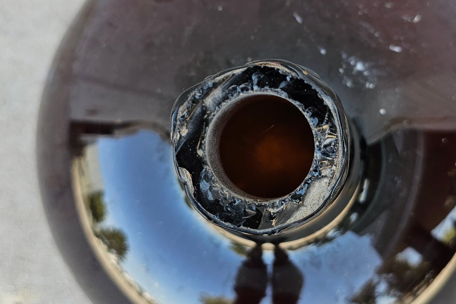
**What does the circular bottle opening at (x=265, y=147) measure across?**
Around 17 millimetres, I'd say.

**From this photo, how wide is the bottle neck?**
Just about 29 millimetres.

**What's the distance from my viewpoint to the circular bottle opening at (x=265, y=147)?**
Looks like 136 millimetres.

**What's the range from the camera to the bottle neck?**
Depth: 136 millimetres.

